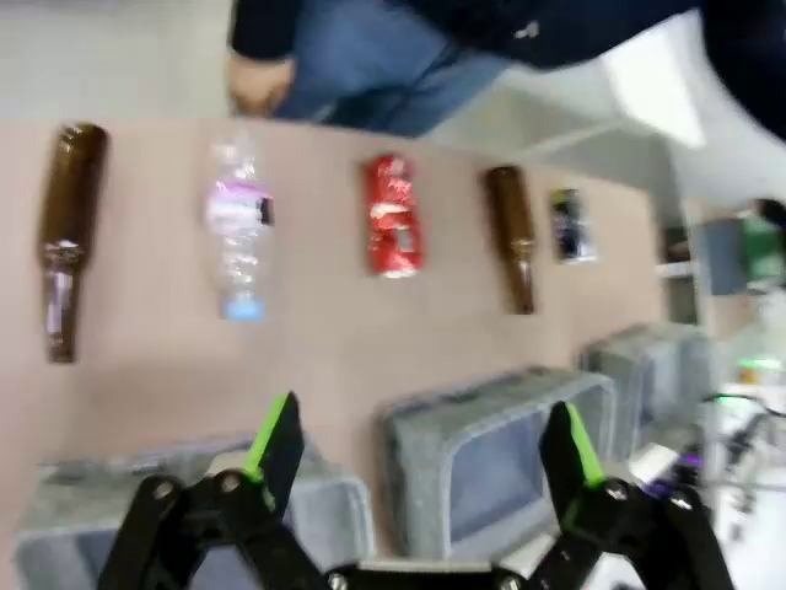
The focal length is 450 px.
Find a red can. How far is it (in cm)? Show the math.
Location: (393, 232)
Edge pixels: (384, 154), (398, 277)
Size in pixels = sqrt((398 - 384)^2 + (277 - 154)^2) = 124 px
True size ≈ 12.9 cm
Depth = focal length * true size / size in pixels = 450 * 12.9 / 124 = 46.8 cm
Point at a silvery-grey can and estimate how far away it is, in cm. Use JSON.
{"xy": [568, 224], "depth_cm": 62.4}
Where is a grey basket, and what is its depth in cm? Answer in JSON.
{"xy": [645, 361], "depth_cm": 56.2}
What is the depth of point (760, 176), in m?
2.099
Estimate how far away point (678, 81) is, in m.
1.158
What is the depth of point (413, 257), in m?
0.448
